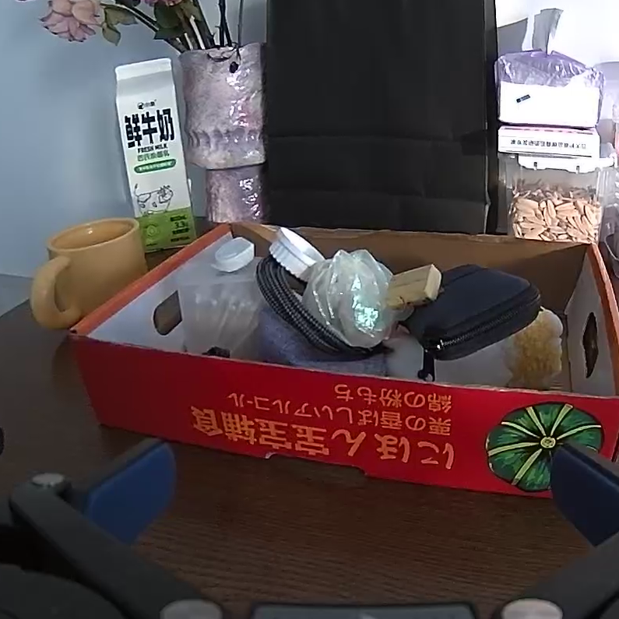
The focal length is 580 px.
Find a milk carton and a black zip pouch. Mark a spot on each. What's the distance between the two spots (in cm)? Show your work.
Milk carton: pixel (149, 121), depth ~ 62.5 cm
Black zip pouch: pixel (481, 307), depth ~ 30.3 cm
Offset across the image ~ 38.5 cm
Depth offset = 62.5 - 30.3 = 32.2 cm
Distance = sqrt(offset across the image**2 + depth offset**2) = sqrt(38.5**2 + 32.2**2) = 50.2 cm
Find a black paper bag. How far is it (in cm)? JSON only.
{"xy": [382, 54], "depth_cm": 57.2}
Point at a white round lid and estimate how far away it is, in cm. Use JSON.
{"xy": [235, 254], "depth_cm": 38.3}
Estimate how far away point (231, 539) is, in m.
0.276
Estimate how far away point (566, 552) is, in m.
0.256
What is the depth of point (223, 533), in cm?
27.9
